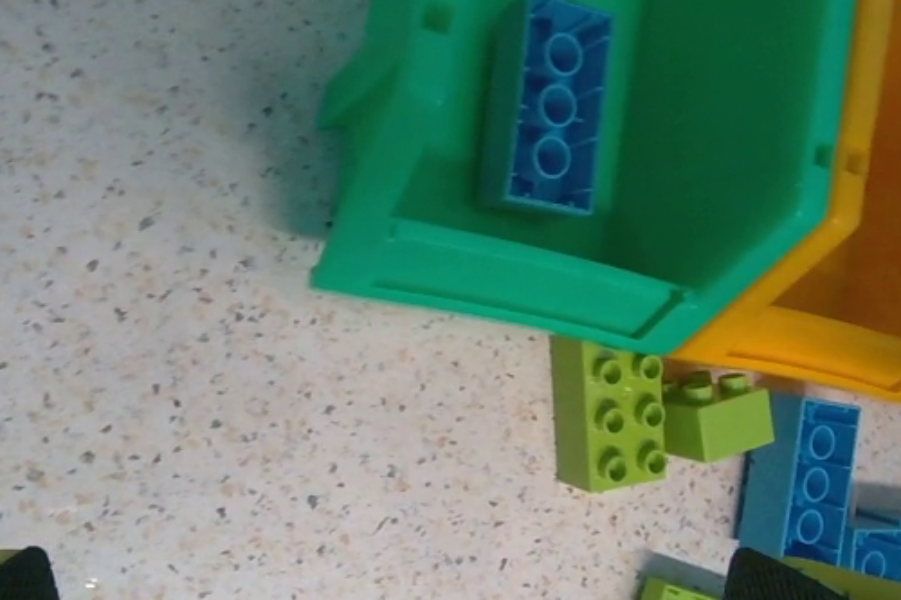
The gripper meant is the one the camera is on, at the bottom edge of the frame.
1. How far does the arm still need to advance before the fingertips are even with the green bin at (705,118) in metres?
0.159 m
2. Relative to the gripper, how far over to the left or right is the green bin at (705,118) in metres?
right by 0.097 m
